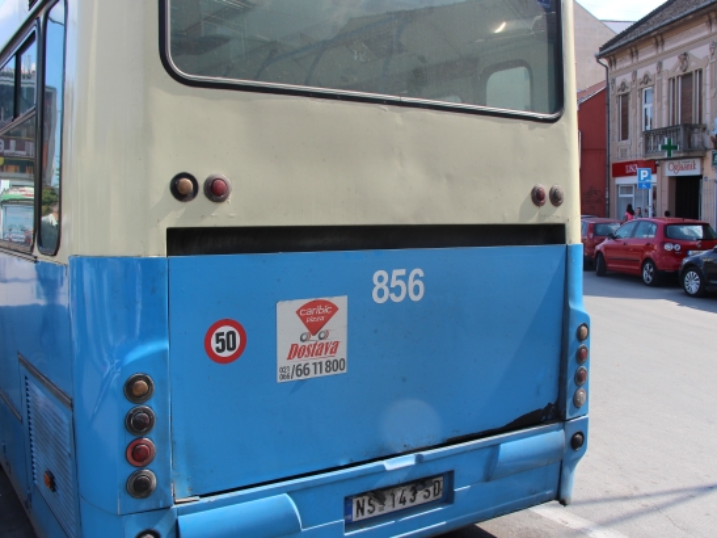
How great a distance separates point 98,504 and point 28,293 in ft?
4.27

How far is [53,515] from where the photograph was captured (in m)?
3.64

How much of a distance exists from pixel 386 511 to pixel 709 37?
2961cm

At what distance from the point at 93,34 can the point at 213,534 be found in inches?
77.9

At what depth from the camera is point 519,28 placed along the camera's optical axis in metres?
4.01

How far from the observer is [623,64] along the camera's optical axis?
115 feet

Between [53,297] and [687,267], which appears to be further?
[687,267]

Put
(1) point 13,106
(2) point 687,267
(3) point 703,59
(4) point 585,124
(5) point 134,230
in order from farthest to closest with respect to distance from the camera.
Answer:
1. (4) point 585,124
2. (3) point 703,59
3. (2) point 687,267
4. (1) point 13,106
5. (5) point 134,230

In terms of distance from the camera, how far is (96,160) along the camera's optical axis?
298 cm

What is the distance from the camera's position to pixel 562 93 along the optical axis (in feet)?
13.5

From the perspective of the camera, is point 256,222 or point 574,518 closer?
point 256,222

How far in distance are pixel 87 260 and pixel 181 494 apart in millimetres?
978

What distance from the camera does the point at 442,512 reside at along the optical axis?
3704mm

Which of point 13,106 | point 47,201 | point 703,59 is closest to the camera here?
point 47,201

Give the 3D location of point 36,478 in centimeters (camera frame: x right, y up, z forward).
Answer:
(-161, -105, 396)

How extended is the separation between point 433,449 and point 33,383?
199cm

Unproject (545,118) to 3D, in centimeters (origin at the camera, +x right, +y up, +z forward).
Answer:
(98, 78, 402)

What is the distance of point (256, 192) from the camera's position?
3.13 metres

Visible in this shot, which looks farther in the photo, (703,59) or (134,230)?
(703,59)

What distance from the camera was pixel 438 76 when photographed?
3668mm

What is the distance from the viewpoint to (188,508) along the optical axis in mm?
3059

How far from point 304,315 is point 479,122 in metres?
1.31

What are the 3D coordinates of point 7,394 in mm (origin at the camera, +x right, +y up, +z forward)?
(-2092, -746, 4712)
